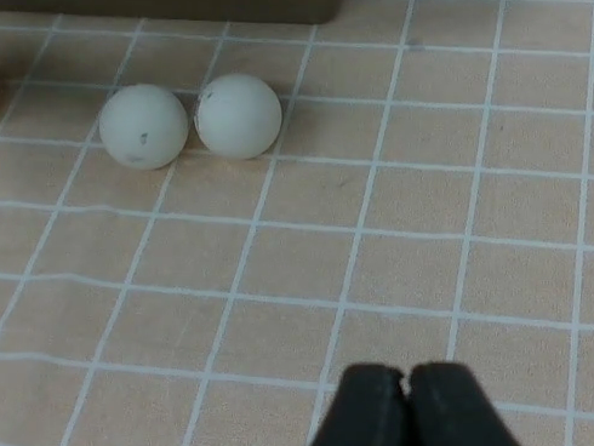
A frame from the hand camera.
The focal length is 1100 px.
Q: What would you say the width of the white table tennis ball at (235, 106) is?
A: ~3.9 centimeters.
